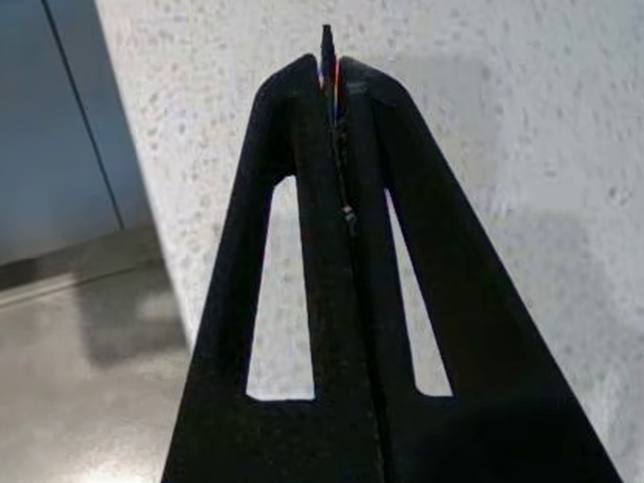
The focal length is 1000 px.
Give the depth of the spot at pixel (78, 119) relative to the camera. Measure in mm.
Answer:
I'd estimate 760 millimeters.
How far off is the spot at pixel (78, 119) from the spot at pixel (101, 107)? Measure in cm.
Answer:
Somewhere around 2.6 centimeters.
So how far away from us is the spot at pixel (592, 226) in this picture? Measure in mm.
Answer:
The depth is 345 millimeters.
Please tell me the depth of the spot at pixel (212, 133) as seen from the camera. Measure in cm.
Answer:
I'd say 34.5 centimeters.
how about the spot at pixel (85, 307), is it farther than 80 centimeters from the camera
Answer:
yes
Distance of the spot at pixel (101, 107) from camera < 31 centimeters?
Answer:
no
